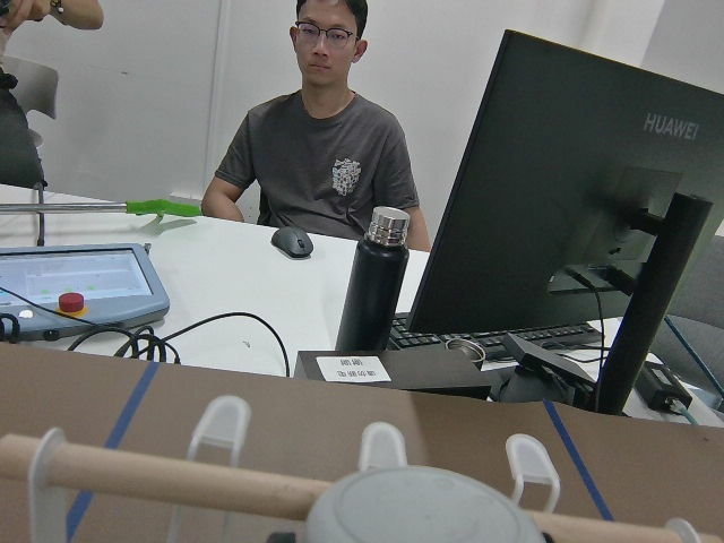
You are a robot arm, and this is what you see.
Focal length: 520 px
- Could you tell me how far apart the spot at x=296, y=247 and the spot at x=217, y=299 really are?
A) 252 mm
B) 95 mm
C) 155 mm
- A
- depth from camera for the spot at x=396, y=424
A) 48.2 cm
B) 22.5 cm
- A
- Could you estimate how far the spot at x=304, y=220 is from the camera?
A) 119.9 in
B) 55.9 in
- B
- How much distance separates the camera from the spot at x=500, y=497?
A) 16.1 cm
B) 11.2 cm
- A
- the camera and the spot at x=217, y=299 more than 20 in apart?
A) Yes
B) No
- A
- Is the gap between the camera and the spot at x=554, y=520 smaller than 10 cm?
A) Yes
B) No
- B
